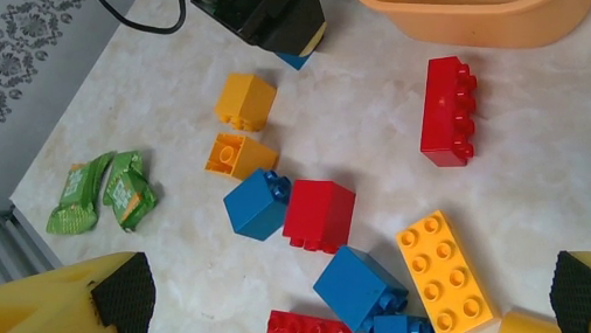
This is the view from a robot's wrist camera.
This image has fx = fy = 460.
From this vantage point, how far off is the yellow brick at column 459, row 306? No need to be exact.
9 inches

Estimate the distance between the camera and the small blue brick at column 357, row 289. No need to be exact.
10 inches

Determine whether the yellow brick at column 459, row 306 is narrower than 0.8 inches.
no

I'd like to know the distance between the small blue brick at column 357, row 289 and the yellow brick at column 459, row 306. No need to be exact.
2 inches

